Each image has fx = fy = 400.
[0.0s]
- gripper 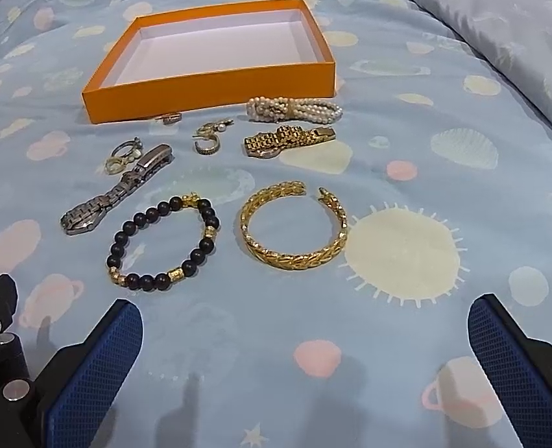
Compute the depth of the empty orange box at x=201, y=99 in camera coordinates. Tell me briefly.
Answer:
About 11.8 inches.
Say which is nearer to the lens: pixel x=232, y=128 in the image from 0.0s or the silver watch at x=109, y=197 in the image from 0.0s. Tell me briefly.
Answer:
The silver watch at x=109, y=197 in the image from 0.0s sits closer.
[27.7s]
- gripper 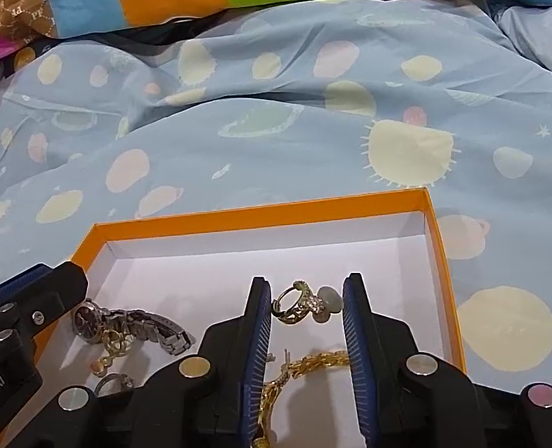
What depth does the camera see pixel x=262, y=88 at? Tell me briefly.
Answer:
Around 13.7 inches.
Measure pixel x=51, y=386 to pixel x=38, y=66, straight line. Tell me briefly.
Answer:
18.8 inches
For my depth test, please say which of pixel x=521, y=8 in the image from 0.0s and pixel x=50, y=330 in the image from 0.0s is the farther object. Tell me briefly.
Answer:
I'd go with pixel x=521, y=8 in the image from 0.0s.
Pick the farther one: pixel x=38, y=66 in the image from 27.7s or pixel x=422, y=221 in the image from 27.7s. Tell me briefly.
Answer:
Pixel x=38, y=66 in the image from 27.7s is the more distant one.
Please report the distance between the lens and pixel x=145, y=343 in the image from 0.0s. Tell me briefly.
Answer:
I'd say 7.0 inches.
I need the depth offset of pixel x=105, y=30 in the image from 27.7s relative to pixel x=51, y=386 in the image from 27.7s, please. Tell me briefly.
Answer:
Pixel x=105, y=30 in the image from 27.7s is 10.1 inches farther back.
